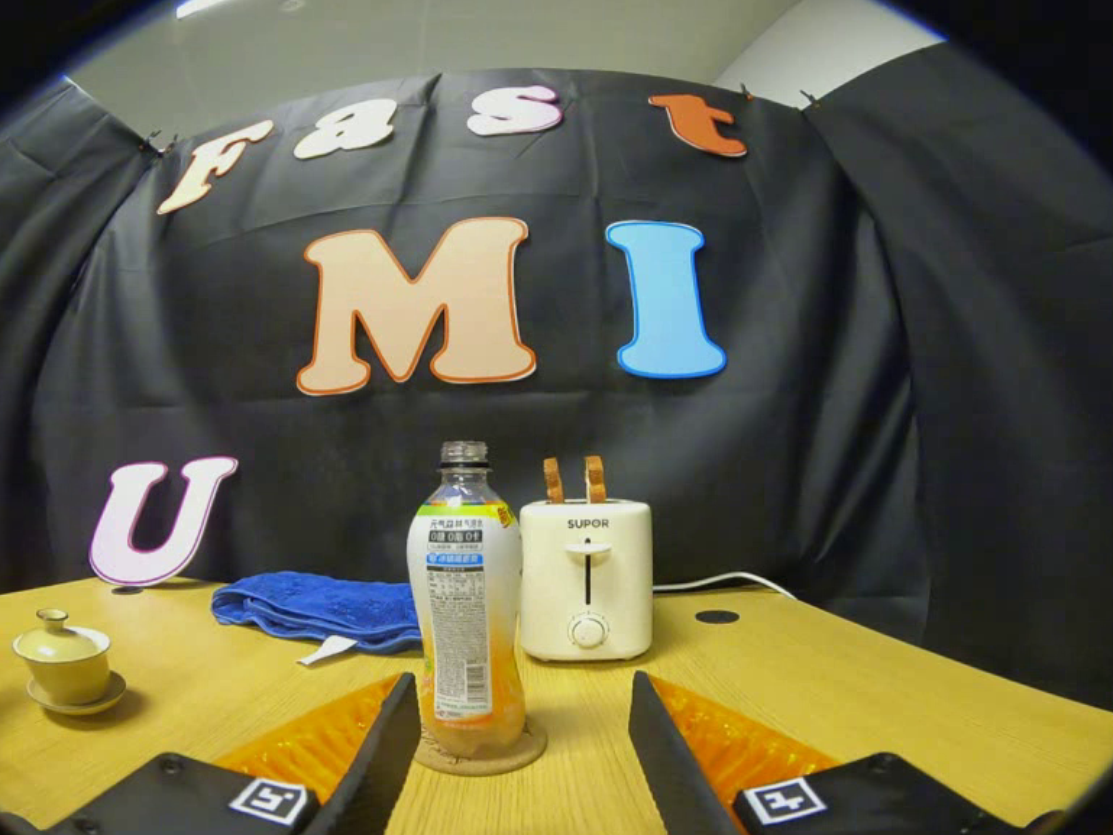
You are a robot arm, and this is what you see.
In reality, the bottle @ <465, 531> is 5.6 cm wide.
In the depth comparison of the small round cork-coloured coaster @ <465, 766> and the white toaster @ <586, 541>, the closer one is the small round cork-coloured coaster.
